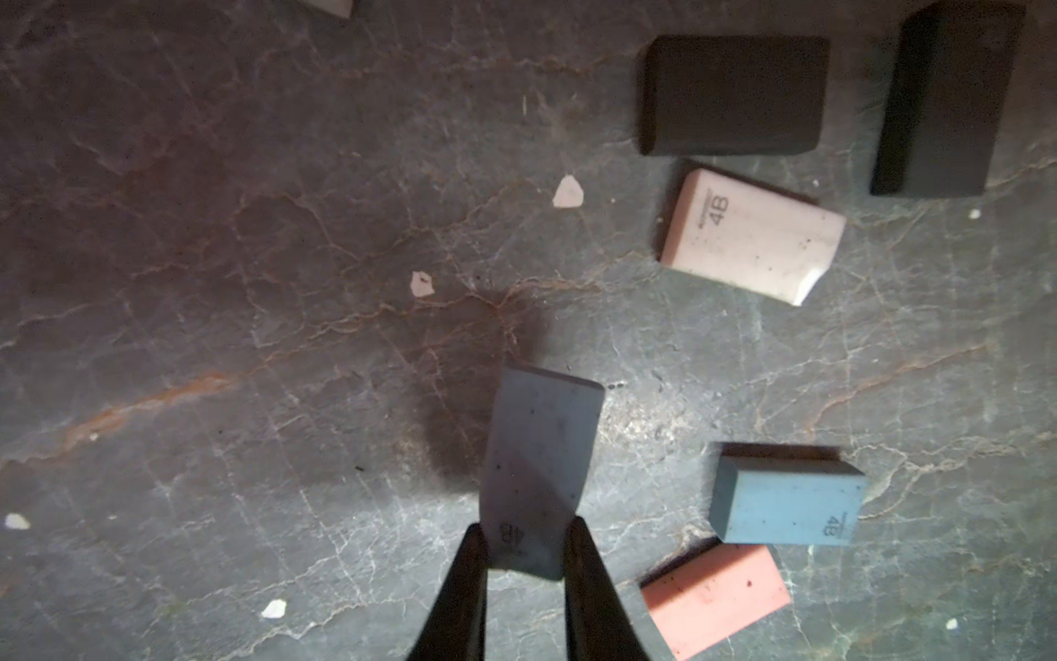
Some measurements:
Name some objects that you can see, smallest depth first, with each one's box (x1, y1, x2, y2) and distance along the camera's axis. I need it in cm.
- black eraser: [640, 35, 829, 155], 9.3 cm
- white eraser: [661, 170, 846, 306], 10.0 cm
- small white fragment: [552, 175, 584, 208], 10.5 cm
- small white fragment: [410, 272, 434, 297], 10.7 cm
- light blue eraser: [710, 457, 868, 545], 11.7 cm
- pink eraser: [641, 544, 791, 661], 12.4 cm

